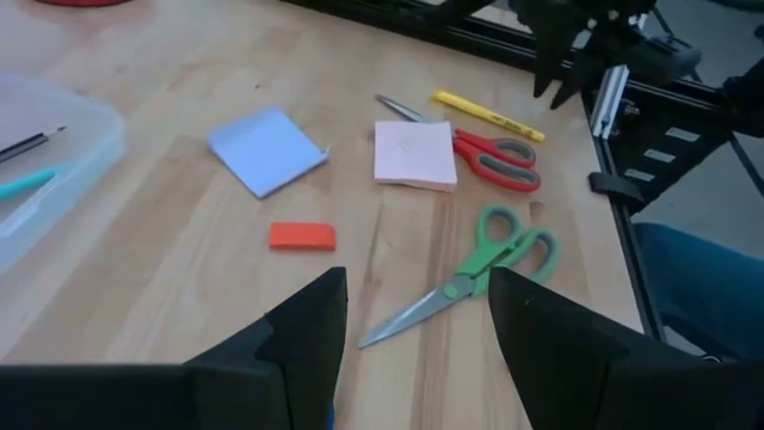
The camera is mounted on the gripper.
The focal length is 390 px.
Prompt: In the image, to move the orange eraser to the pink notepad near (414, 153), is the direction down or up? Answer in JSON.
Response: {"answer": "up"}

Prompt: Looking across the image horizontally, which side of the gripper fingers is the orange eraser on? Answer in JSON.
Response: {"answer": "left"}

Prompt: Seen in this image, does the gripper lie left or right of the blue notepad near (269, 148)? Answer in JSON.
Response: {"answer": "right"}

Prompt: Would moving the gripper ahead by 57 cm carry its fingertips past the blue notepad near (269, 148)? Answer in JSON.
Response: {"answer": true}

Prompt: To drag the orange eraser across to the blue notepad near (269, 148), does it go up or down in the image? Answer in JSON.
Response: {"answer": "up"}

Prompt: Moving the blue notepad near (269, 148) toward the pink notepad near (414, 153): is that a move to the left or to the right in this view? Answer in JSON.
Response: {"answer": "right"}

